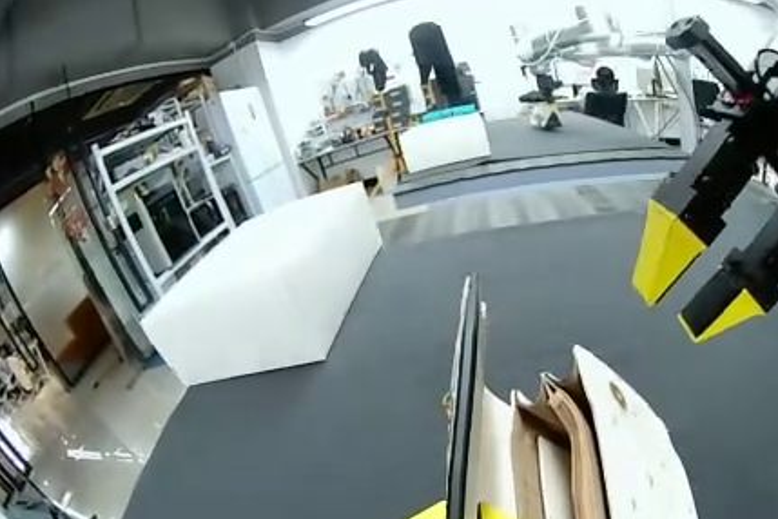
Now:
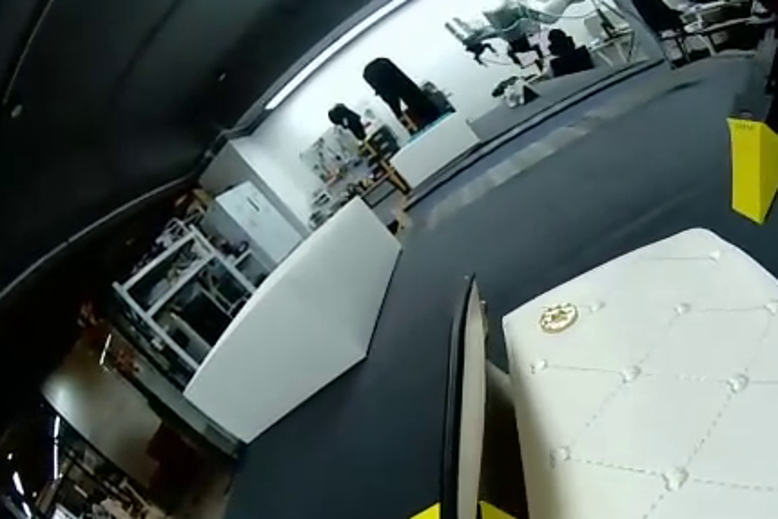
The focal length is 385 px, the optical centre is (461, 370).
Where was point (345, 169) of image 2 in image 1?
[350, 111]
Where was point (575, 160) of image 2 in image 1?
[571, 241]
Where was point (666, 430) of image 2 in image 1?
out of view
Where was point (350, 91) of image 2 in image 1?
[389, 40]
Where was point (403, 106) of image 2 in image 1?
[432, 74]
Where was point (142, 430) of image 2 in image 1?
[67, 298]
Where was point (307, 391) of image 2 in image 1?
[260, 362]
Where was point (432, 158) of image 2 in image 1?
[438, 151]
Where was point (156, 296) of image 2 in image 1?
[128, 171]
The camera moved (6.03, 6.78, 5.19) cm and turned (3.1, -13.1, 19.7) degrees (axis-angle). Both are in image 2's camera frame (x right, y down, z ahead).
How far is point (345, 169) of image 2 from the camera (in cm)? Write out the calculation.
In image 1: (350, 111)
Lens distortion: too large to triangulate
Depth by eye: about 450.5 cm
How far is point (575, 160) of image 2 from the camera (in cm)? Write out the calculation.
In image 1: (571, 241)
Lens distortion: too large to triangulate
Depth by eye: about 51.6 cm
